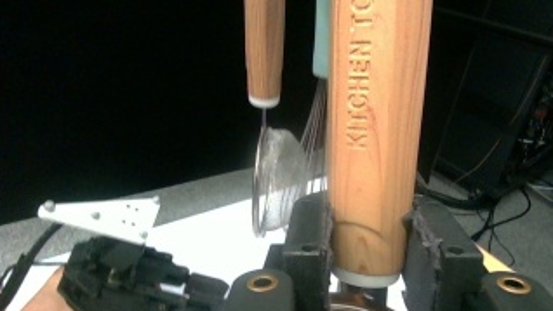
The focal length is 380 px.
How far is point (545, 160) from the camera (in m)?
1.872
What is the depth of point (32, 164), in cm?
113.4
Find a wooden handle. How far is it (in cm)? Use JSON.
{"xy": [381, 28], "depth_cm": 8.3}
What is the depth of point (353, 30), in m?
0.085
